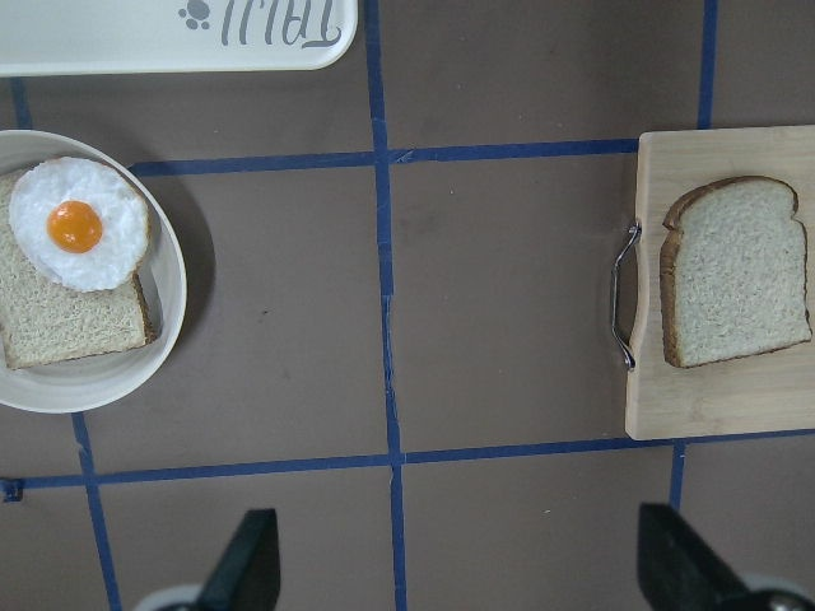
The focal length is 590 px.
Only counting the approach direction, the fried egg is forward of the fingertip plane by 24.4 cm.
Only counting the approach direction, the bread @ (734, 248) is forward of the fingertip plane by 28.3 cm.
Only counting the approach direction, the plate @ (89, 382) is forward of the fingertip plane by 27.5 cm.
Centering the tool tip on the fried egg calls for a sideways translation of 23.3 cm to the left.
You point straight at the bread @ (734, 248) after moving 22.4 cm to the right and 6.9 cm up.
Relative to where the jaws point in the wrist view, the fried egg is 9.0 cm up.
The horizontal offset in the image from the tool tip to the plate @ (89, 382) is 25.0 cm to the left.
